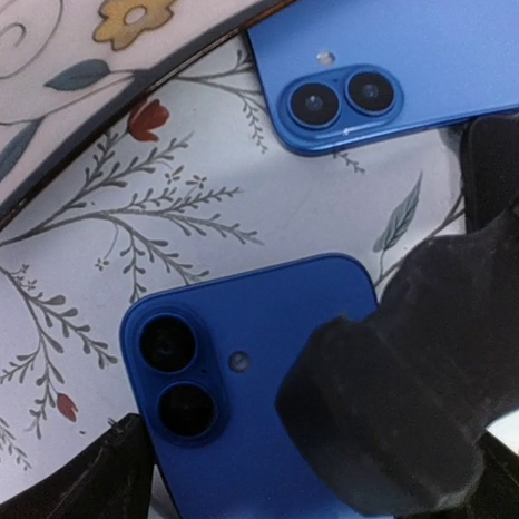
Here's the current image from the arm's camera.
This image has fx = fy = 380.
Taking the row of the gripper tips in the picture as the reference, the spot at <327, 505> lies below it.
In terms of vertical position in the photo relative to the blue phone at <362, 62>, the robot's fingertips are further down.
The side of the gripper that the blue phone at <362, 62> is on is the right.
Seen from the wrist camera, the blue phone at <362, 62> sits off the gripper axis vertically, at 9.2 cm up.
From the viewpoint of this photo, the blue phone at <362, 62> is 11.0 cm away.
